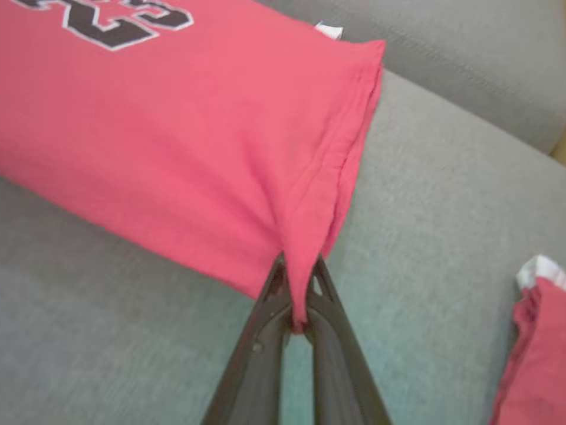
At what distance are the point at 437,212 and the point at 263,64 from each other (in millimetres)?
143

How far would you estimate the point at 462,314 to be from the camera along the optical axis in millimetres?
150

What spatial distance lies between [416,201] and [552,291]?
84 millimetres

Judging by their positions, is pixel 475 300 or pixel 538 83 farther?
pixel 538 83

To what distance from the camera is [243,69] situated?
0.604 ft

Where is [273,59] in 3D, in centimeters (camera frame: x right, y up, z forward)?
(-0.6, 9.8, 19.4)

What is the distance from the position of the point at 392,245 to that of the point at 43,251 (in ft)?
0.563

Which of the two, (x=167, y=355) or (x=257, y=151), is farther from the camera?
(x=257, y=151)

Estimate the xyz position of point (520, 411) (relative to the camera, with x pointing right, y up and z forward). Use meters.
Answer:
(0.108, -0.090, 0.117)

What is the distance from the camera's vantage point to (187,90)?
6.62 inches

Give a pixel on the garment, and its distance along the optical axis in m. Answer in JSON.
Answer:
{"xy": [182, 147], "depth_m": 0.144}

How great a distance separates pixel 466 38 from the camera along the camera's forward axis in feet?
1.148

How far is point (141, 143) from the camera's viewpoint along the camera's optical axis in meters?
0.144

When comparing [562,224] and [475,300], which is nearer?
[475,300]

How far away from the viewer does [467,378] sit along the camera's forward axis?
0.135 metres

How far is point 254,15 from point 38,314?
22.5 cm

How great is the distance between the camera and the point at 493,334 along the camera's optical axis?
149 millimetres

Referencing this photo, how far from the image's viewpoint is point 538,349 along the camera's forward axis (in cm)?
12.3
